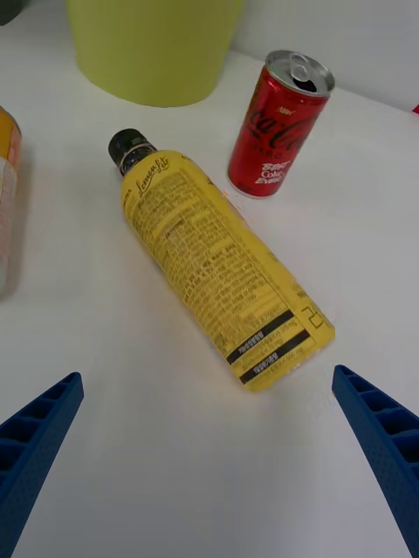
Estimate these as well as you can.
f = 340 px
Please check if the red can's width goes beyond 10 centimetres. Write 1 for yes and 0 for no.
0

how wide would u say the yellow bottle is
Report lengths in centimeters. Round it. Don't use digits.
six centimetres

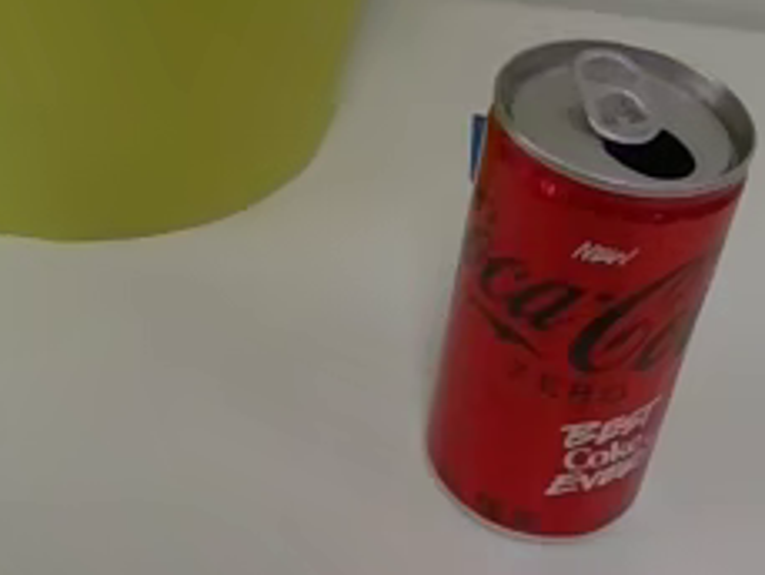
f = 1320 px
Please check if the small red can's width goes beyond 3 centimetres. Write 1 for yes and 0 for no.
1

